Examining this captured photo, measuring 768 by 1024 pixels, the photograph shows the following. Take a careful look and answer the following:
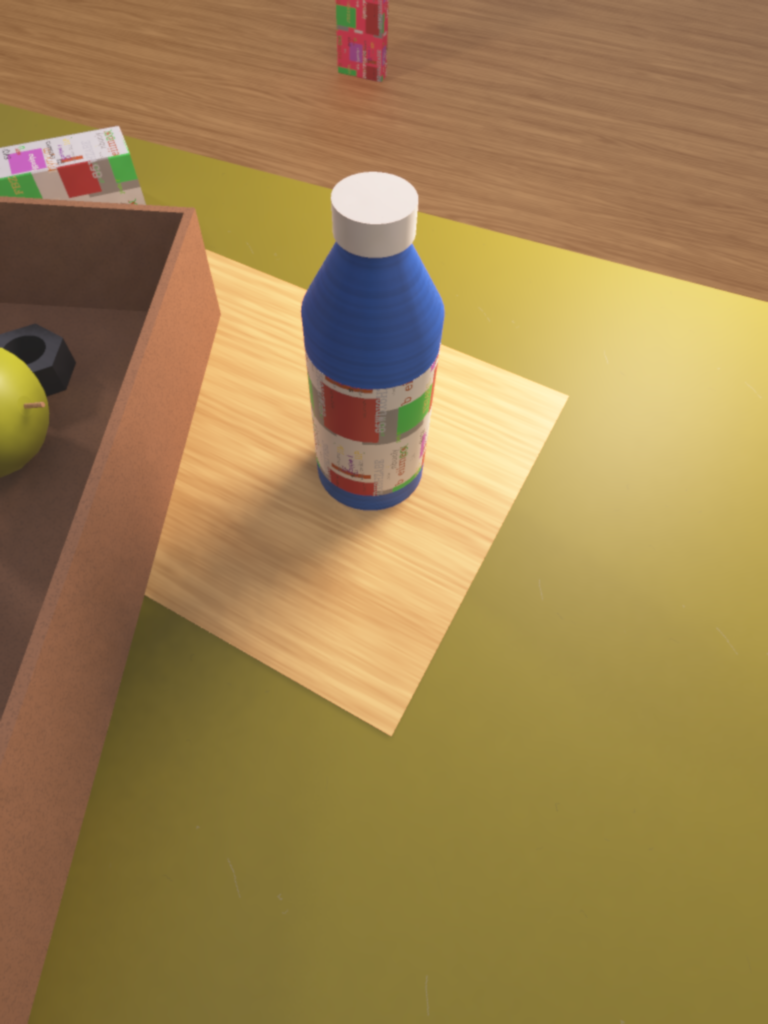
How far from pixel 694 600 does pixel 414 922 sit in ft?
0.651

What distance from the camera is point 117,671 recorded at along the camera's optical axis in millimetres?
283

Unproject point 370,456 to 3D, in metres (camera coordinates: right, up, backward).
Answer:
(-0.006, 0.026, -0.296)

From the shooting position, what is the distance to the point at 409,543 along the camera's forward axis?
32.9 centimetres

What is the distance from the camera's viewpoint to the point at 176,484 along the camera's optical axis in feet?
1.128

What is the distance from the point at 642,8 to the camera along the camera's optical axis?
2757mm

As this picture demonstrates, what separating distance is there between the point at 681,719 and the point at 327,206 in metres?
0.418

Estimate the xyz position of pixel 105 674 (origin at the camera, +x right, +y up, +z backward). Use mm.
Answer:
(-120, -70, -271)

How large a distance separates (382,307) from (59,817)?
0.744 ft

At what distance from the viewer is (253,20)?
8.504 ft

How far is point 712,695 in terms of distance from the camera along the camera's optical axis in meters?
0.292

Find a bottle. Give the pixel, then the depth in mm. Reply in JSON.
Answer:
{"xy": [372, 346], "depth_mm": 241}

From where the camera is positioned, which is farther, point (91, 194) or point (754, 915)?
point (91, 194)

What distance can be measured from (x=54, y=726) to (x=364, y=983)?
148 mm

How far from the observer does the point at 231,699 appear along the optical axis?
0.936ft

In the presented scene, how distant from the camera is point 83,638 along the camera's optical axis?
0.816 feet

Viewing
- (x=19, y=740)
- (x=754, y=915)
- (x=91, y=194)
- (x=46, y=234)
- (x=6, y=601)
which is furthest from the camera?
(x=91, y=194)
